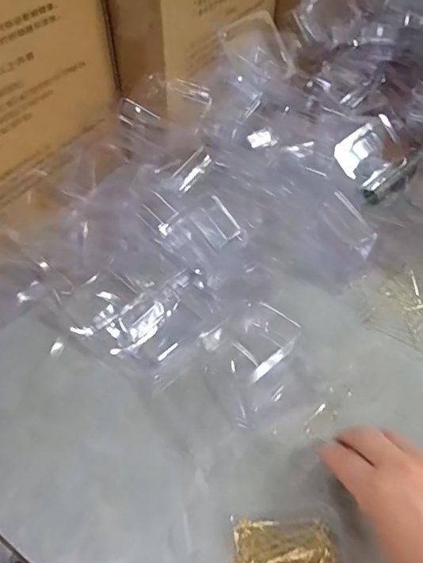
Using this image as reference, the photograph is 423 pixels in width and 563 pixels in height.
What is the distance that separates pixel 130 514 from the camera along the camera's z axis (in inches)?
15.52

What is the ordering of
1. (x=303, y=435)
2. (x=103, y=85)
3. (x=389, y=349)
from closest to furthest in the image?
(x=303, y=435), (x=389, y=349), (x=103, y=85)

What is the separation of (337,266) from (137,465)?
289mm

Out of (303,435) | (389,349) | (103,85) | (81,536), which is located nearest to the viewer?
(81,536)

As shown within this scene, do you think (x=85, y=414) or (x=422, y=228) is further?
(x=422, y=228)

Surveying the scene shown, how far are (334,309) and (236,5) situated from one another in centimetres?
41.5

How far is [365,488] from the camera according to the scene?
0.330m

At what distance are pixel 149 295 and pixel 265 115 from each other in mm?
291

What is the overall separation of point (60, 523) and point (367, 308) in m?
0.336

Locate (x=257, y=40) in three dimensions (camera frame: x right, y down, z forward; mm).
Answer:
(64, -330, 648)

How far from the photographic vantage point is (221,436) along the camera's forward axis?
0.432 metres

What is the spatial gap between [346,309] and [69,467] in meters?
0.297

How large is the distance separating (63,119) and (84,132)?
3.8cm

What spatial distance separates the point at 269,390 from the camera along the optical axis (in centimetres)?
45.4

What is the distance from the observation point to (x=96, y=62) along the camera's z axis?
0.547 metres

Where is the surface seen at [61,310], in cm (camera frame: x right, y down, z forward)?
(-14.8, 2.7, 50.8)

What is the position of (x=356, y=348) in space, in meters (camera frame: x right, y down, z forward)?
(0.142, 0.064, 0.485)

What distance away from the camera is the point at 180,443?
0.428m

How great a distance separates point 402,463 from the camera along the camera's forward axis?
12.64 inches

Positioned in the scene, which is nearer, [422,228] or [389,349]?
[389,349]

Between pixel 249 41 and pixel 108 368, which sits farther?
pixel 249 41

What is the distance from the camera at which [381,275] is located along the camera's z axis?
0.545m

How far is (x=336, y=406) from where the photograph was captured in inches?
17.60
